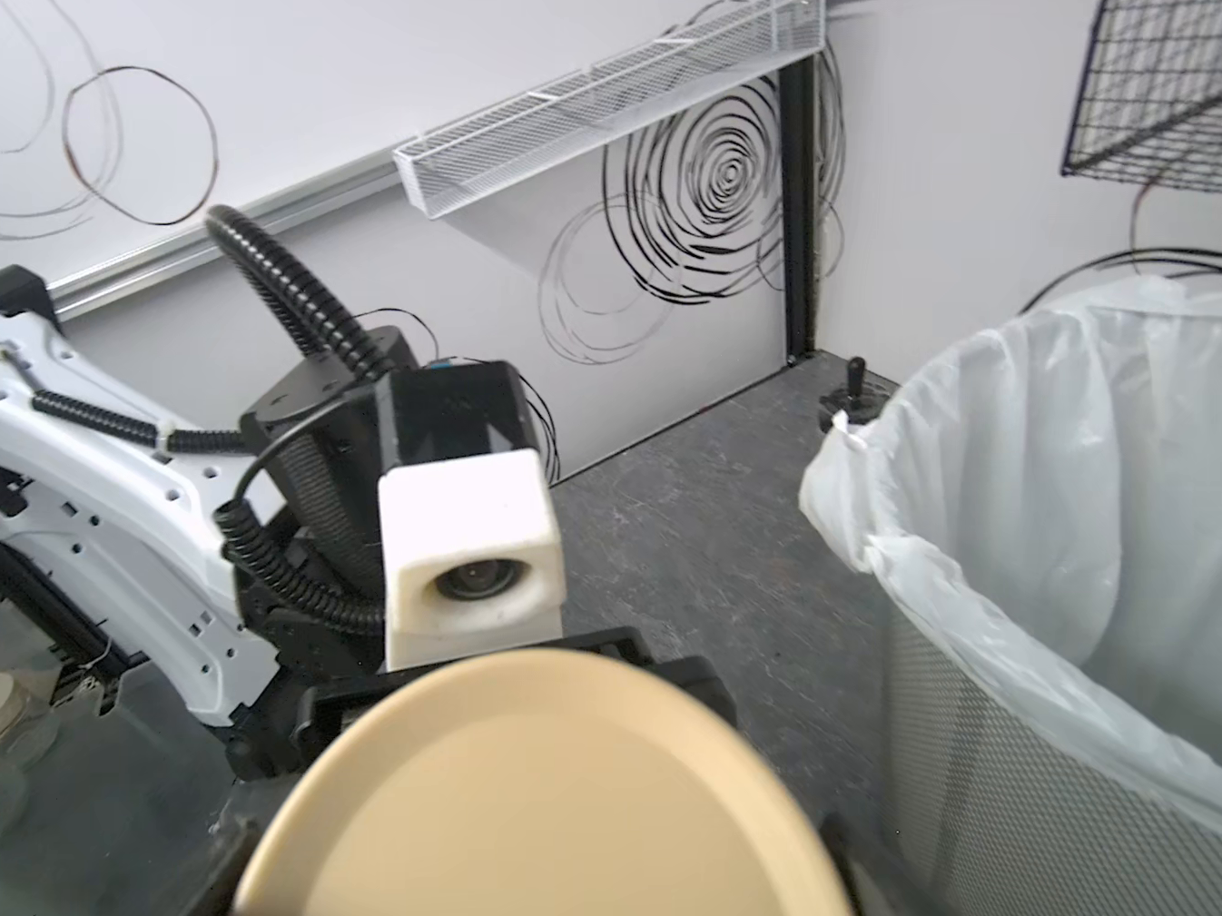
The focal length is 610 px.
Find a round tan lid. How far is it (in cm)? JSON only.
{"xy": [539, 864], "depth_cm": 7.7}
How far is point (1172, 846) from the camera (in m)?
0.18
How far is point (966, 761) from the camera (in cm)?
24.5
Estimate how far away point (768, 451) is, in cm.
73.5
